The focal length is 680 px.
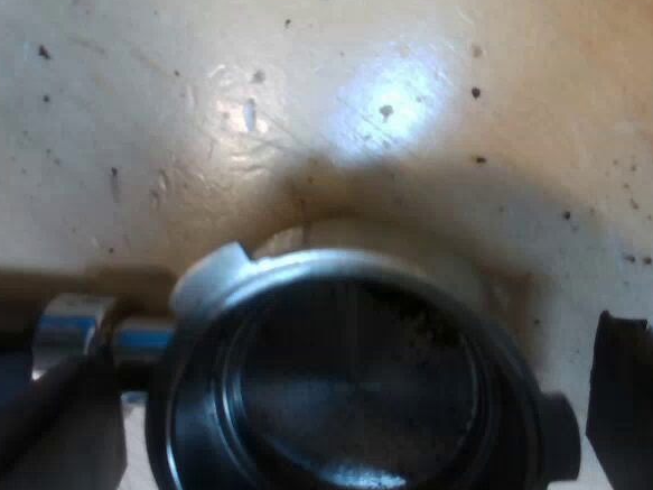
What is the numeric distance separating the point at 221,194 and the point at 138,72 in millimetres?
27

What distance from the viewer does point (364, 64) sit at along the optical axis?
120 mm

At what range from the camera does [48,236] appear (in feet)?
0.475

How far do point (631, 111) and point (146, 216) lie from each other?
9.2cm

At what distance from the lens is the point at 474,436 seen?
0.402ft

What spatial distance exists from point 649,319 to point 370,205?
5.4 centimetres

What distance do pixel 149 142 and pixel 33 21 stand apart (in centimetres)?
3.0

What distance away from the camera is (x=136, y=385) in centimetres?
12.6

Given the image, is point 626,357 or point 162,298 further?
point 162,298

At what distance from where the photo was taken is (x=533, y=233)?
4.84 inches

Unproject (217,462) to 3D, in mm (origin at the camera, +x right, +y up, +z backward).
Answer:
(-18, -37, -117)

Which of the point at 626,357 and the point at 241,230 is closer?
the point at 626,357

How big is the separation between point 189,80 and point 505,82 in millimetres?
57

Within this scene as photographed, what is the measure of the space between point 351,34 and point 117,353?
0.071 metres

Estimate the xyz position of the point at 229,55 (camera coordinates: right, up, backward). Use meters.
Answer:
(-0.018, 0.034, -0.124)

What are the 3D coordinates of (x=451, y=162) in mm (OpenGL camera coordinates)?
(22, 15, -122)

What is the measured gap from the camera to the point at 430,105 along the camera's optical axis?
0.392 ft

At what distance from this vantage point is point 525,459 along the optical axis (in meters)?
0.103

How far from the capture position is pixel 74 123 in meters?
0.135

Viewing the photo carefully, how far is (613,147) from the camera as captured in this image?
0.379 feet

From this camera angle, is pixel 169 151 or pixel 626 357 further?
pixel 169 151
